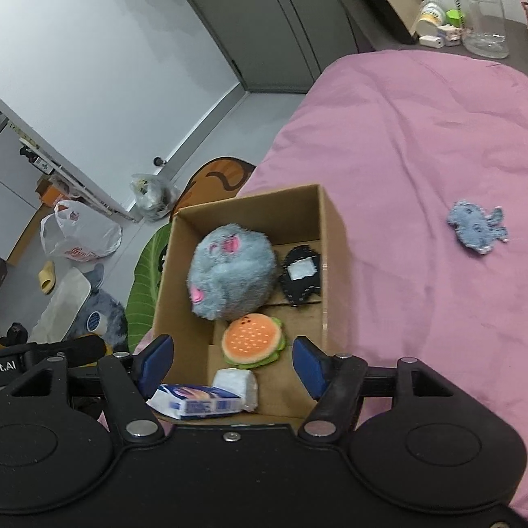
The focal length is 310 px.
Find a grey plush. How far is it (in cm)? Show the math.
Location: (229, 276)
Edges: (191, 261), (273, 289)
Size in pixels = sqrt((273 - 191)^2 + (289 - 261)^2) = 87 px
True size ≈ 8.0 cm
Distance = focal length * true size / size in pixels = 310 * 8.0 / 87 = 28.5 cm
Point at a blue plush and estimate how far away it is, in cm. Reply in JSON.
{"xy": [477, 225], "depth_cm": 22.3}
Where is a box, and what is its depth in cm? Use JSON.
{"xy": [330, 259], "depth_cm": 21.5}
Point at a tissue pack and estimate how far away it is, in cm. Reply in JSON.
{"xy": [197, 400], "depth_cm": 21.4}
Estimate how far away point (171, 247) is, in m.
0.291
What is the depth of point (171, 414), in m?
0.206
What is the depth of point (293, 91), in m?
1.252
